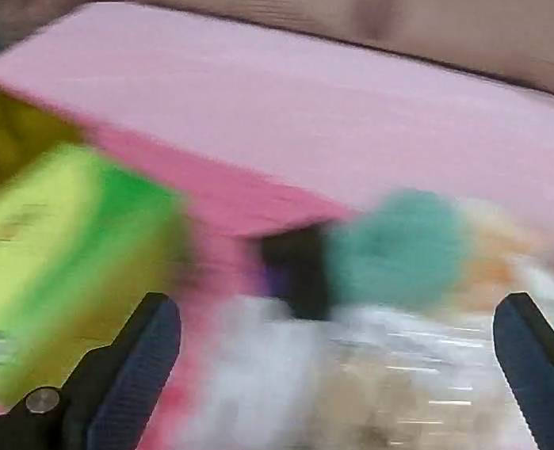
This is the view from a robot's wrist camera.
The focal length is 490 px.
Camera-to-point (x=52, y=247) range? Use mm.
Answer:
Roughly 206 millimetres from the viewpoint.
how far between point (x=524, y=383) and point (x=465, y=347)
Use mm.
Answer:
~88 millimetres
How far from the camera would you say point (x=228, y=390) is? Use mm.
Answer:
Roughly 180 millimetres.
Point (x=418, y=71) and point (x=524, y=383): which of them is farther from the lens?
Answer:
That would be point (x=418, y=71).
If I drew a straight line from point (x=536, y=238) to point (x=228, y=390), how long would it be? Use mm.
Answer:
Just about 209 millimetres.
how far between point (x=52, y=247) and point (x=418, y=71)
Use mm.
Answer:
Close to 346 millimetres.
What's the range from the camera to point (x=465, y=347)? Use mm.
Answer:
It's roughly 170 millimetres from the lens.
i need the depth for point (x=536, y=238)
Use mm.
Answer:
274 millimetres from the camera.
